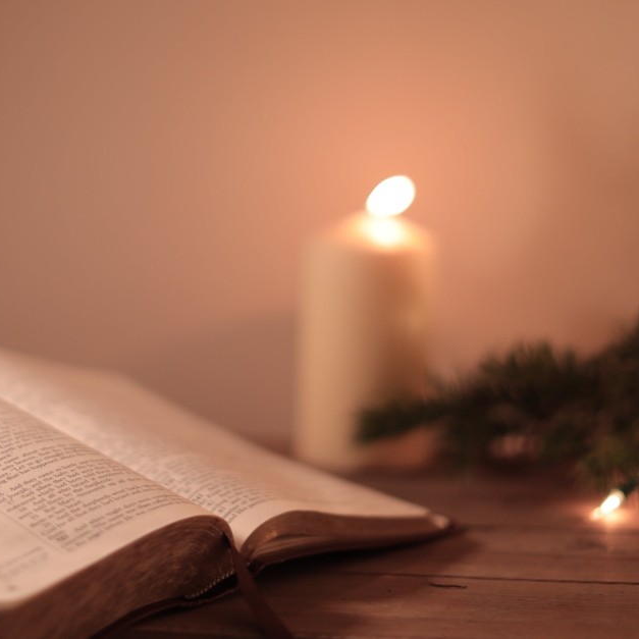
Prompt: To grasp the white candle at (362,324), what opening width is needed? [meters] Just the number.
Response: 0.072

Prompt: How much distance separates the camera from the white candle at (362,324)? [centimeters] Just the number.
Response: 76.9

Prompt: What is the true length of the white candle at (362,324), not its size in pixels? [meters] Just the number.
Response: 0.166

